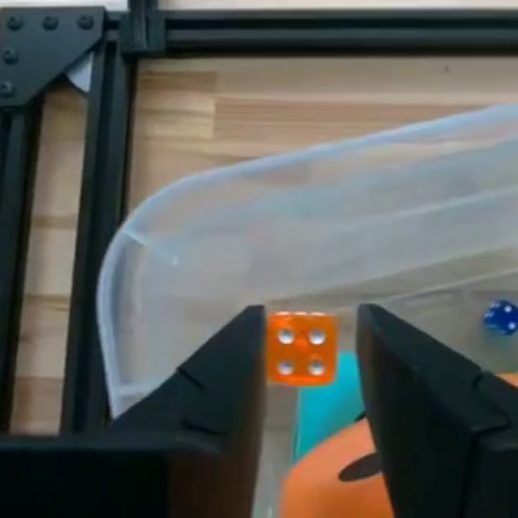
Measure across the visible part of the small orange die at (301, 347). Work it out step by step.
Real size ≈ 1.5 cm
Edges: (301, 312), (301, 386)
Size in the image = 386 - 312 = 74 px
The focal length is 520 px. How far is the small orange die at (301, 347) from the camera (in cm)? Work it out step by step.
Depth = focal length * real size / size in the image = 520 * 1.5 / 74 = 10.5 cm
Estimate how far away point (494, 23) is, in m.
0.29
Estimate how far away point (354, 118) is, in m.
0.30
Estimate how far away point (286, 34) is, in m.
0.30
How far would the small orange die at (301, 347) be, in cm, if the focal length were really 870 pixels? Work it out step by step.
Depth = focal length * real size / size in the image = 870 * 1.5 / 74 = 17.6 cm
